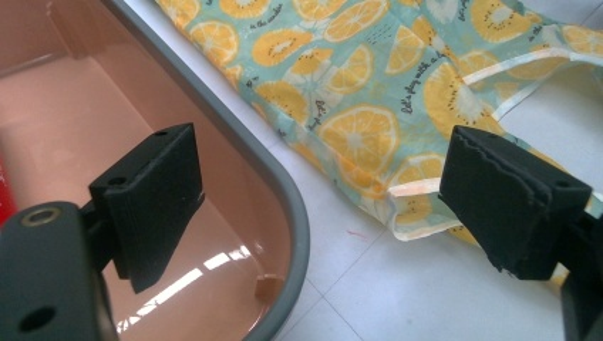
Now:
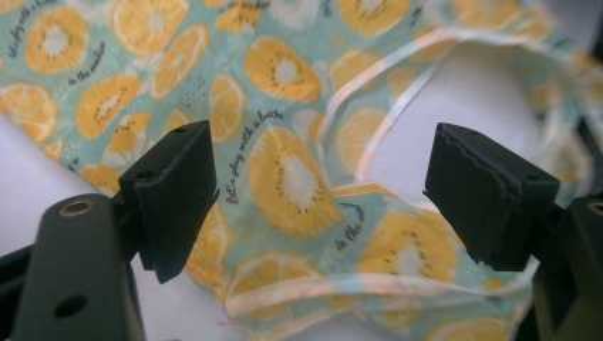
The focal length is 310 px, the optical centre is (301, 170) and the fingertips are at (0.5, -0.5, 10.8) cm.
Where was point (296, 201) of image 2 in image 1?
[465, 115]
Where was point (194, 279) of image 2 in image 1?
[346, 179]
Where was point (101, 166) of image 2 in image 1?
[281, 82]
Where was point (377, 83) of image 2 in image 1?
[487, 86]
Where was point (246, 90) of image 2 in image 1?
[421, 39]
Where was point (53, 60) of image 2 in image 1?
[241, 8]
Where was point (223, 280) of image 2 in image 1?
[380, 178]
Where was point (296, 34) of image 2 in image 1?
[439, 25]
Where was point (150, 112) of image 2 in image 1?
[331, 49]
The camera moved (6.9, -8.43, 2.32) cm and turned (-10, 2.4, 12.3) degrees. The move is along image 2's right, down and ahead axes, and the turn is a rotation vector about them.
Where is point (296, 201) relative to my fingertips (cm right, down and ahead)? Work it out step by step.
In image 1: (465, 115)
Lens distortion: small
With the camera's turn undone = (465, 115) rotated by (10, -2.4, -12.3) degrees = (436, 25)
Disparity in y = 25 - 201 = -176 px
Pixels from centre = 25 - 170 = -145 px
Depth = (focal length × move down - pixels from centre × move ahead) / disparity = (310 × (-8.43) - (-145) × 2.32) / (-176) = (-2613.3 - (-336.4)) / (-176) = -2276.9 / (-176) = 12.9 cm
Right of the camera = (x - centre x) × depth / focal length = (296 - 301) × 12.9 / 310 = -0.2 cm
Down from the camera = (y - centre y) × depth / focal length = (201 - 170) × 12.9 / 310 = 1.3 cm
From the fingertips = (right, down, depth) - fingertips = (-0.2, 1.3, 12.9) - (0.5, -0.5, 10.8) = (-0.7, 1.8, 2.1) cm
Would closing now pinch that exact spot? no
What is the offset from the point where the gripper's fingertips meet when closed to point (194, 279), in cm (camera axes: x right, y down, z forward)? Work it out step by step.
In image 1: (346, 179)
Lens distortion: small
With the camera's turn undone = (346, 179) rotated by (10, -2.4, -12.3) degrees = (328, 117)
Disparity in y = 117 - 279 = -162 px
Pixels from centre = 117 - 170 = -53 px
Depth = (focal length × move down - pixels from centre × move ahead) / disparity = (310 × (-8.43) - (-53) × 2.32) / (-162) = (-2613.3 - (-122.96)) / (-162) = -2490.34 / (-162) = 15.4 cm
Right of the camera = (x - centre x) × depth / focal length = (194 - 301) × 15.4 / 310 = -5.3 cm
Down from the camera = (y - centre y) × depth / focal length = (279 - 170) × 15.4 / 310 = 5.4 cm
From the fingertips = (right, down, depth) - fingertips = (-5.3, 5.4, 15.4) - (0.5, -0.5, 10.8) = (-5.8, 5.9, 4.6) cm
Would closing now pinch that exact spot? no
